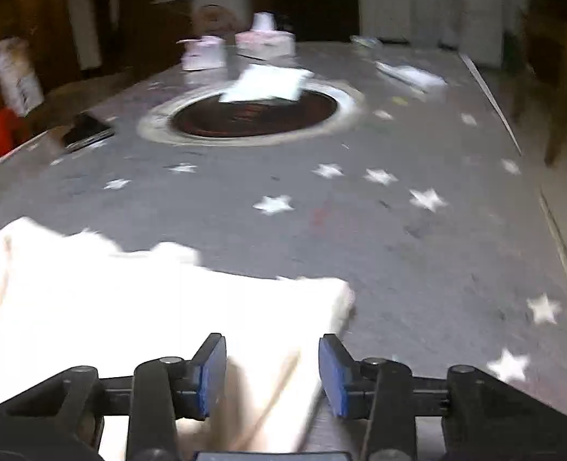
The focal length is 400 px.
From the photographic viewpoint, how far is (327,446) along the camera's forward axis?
0.149m

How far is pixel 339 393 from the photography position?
0.313 feet

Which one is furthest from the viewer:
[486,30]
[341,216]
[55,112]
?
[486,30]

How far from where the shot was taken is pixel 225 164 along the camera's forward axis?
1.257ft

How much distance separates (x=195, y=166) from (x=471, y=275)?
273 millimetres

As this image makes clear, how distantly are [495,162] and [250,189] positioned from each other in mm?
248

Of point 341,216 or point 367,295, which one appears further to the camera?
point 341,216

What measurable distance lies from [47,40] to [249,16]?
2567 millimetres

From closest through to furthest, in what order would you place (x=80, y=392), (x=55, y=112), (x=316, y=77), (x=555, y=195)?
(x=80, y=392)
(x=316, y=77)
(x=555, y=195)
(x=55, y=112)

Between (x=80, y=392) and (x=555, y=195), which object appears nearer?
(x=80, y=392)

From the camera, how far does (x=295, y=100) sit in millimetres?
563

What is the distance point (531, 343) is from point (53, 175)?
1.563ft

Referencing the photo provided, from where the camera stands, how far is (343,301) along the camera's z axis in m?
0.202

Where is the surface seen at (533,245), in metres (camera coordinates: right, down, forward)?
(0.183, 0.010, 0.253)

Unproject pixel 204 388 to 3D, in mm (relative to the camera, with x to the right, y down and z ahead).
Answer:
(-20, 39, 94)

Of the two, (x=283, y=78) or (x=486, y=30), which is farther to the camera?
(x=486, y=30)

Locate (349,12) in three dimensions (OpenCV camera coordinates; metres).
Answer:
(0.800, -2.616, 4.269)

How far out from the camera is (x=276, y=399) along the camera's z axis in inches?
5.82

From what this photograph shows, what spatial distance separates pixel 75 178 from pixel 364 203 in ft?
0.991

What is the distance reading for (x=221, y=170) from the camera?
37.5 cm

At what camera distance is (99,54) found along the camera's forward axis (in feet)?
14.132

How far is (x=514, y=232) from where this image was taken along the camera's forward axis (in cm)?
26.8

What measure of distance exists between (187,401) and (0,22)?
2.720 m
